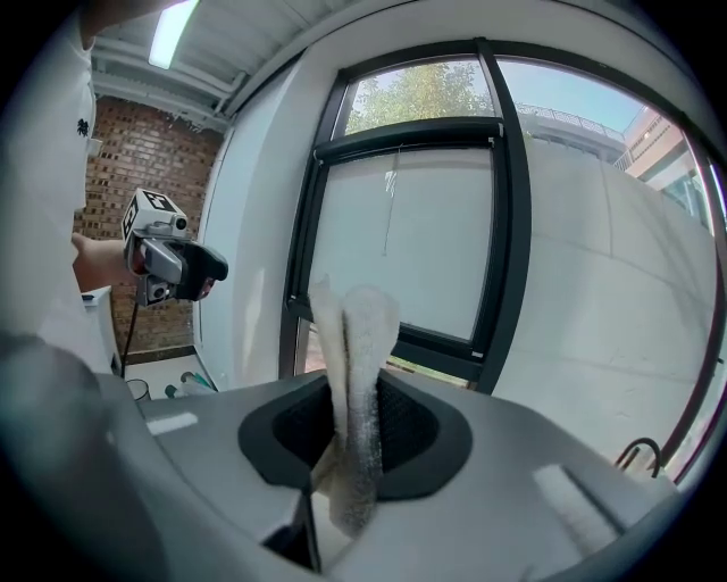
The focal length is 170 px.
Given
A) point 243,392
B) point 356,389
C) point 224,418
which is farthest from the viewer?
point 356,389

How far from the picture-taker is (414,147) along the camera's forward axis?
0.499m

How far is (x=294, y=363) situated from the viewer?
888 millimetres

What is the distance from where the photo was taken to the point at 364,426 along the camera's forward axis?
3.52 inches

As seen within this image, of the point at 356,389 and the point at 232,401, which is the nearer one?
the point at 232,401

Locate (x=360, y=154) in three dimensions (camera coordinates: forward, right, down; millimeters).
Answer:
(593, -9, -543)

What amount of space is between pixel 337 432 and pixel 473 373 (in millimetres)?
437

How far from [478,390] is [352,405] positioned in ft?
1.477

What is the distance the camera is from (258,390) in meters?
0.067

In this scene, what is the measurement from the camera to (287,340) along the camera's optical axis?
0.839 m

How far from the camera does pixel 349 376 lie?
0.098 m

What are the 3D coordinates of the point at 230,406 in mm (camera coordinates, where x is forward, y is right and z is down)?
(50, -53, 48)

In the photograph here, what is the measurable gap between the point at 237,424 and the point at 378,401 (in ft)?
0.261

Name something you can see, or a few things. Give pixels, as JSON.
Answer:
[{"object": "brick wall", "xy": [111, 171]}]

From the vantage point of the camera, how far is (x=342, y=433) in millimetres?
91

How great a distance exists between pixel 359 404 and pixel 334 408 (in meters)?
0.016

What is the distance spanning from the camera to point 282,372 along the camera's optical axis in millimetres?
835

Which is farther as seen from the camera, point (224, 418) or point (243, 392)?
point (243, 392)
